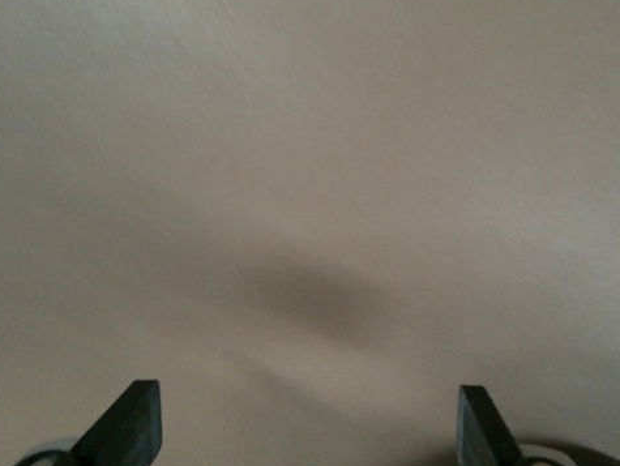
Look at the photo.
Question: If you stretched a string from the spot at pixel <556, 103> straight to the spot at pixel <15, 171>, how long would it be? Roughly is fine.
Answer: 21 centimetres

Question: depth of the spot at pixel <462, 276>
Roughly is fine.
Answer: 20 centimetres

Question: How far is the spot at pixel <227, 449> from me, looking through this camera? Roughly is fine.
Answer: 22 centimetres

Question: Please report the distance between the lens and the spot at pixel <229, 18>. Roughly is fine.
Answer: 19 centimetres

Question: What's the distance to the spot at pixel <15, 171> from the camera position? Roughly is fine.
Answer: 21 centimetres

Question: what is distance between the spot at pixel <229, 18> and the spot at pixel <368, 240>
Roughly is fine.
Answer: 10 centimetres

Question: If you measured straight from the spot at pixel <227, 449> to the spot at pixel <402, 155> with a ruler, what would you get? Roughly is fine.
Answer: 14 centimetres

